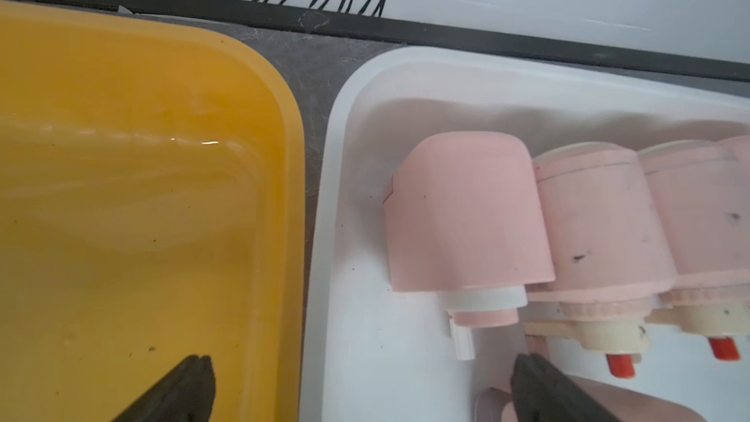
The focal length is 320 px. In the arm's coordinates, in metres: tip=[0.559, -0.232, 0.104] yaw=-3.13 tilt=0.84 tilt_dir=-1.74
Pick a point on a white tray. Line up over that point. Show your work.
White tray: pixel (387, 395)
Spot straight below the gripper: (330, 342)
Gap right in the image ≈ 0.032 m
Gap up in the image ≈ -0.025 m
Image right, in the arm's axes = (cos(yaw), sin(yaw)) = (cos(-3.13), sin(-3.13)) = (-1.000, -0.012)
Image up, in the arm's axes = (-sin(yaw), cos(yaw)) = (0.012, -1.000)
Move = gap right · image right + gap up · image up = 0.032 · (-1.000, -0.012) + (-0.025) · (0.012, -1.000) = (-0.032, 0.025) m
New position = tip + move = (0.559, -0.232) + (-0.032, 0.025) = (0.527, -0.207) m
Distance to move = √((-0.032)² + 0.025²) = 0.041 m
Lined up before moving (within 0.02 m)? 0.041 ≥ 0.02, so no
